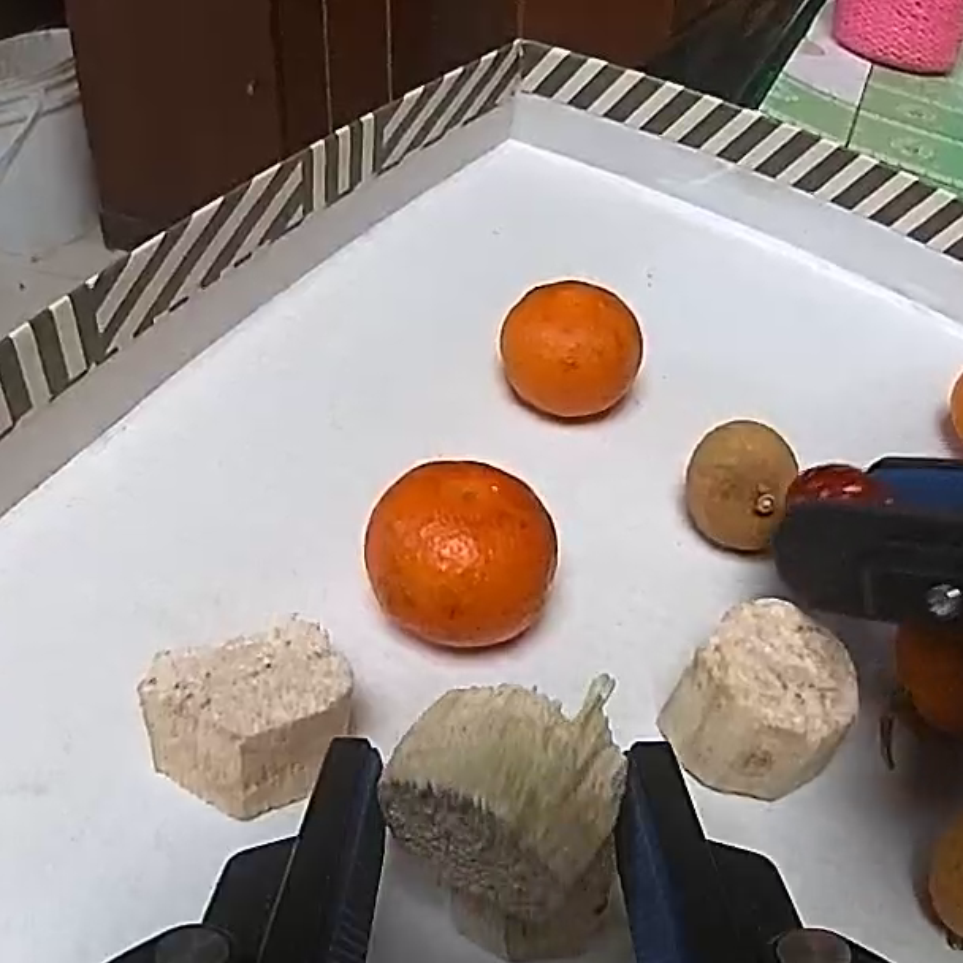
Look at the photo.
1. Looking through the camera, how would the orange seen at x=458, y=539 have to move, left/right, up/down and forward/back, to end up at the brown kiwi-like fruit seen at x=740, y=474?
Right by 0.053 metres, up by 0.012 metres, forward by 0.027 metres
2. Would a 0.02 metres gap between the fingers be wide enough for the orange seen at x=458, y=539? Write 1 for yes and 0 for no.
0
